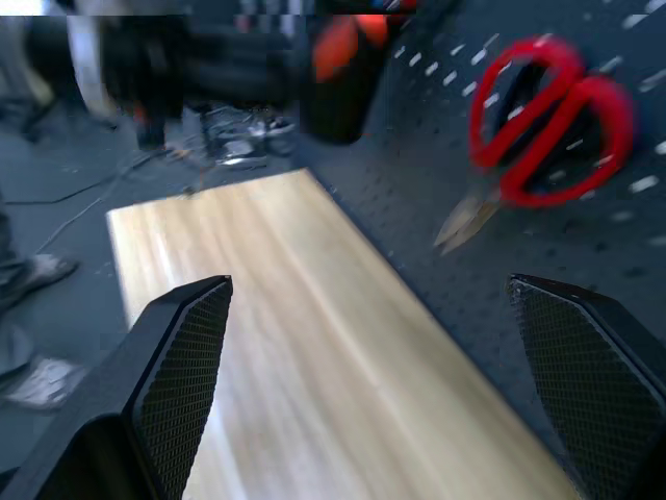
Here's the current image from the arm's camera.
So how far is the spot at [398, 342] from the spot at [548, 399] in centimeters?

34 centimetres

How far is the spot at [233, 216] located from the spot at [467, 277] in centimeters?

~31 centimetres

What's the distance to the spot at [398, 342] from the camera position in centimeters?

It's roughly 41 centimetres from the lens.

Distance from camera: which is greater, the spot at [285, 289] or the spot at [548, 399]?

It would be the spot at [285, 289].

Please tell me whether the spot at [453, 361] or the spot at [352, 415] is farther from the camera.

The spot at [453, 361] is further away.

